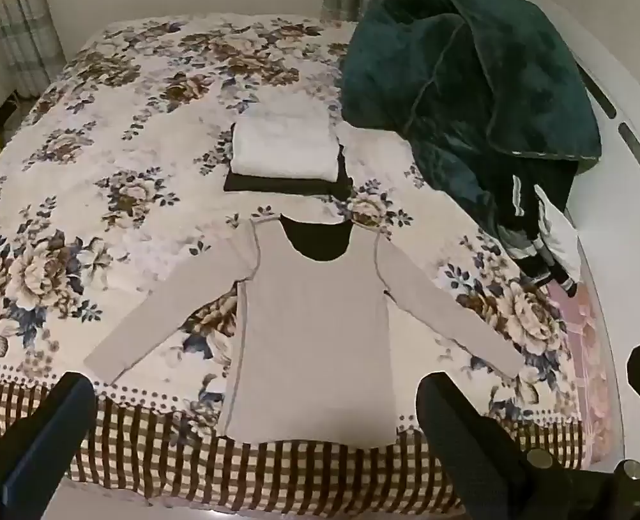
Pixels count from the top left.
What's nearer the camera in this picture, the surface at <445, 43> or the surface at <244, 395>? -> surface at <244, 395>
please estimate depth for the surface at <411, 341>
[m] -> 0.760
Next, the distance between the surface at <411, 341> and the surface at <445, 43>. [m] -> 0.825
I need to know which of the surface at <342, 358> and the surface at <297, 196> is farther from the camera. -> surface at <297, 196>
